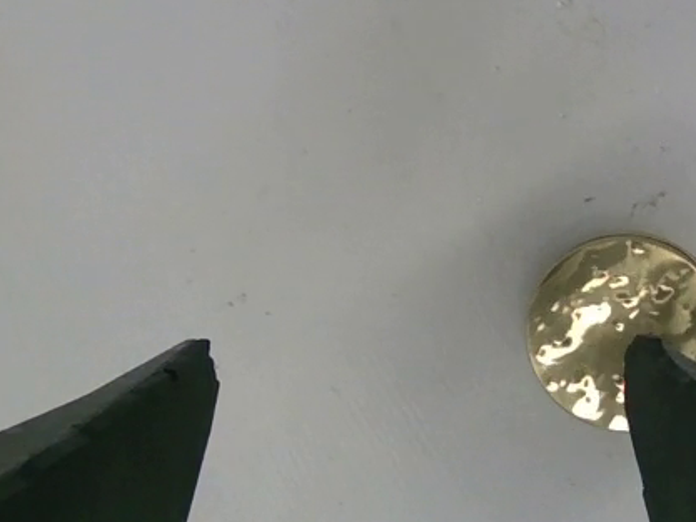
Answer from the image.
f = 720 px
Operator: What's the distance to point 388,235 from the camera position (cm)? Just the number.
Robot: 34.4
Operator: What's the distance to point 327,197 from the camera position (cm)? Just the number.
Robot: 35.7
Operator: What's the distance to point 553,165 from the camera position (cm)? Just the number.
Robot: 30.7
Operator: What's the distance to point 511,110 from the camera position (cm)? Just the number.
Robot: 31.3
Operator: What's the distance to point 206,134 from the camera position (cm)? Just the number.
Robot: 38.7
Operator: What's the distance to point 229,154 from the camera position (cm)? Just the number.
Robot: 38.1
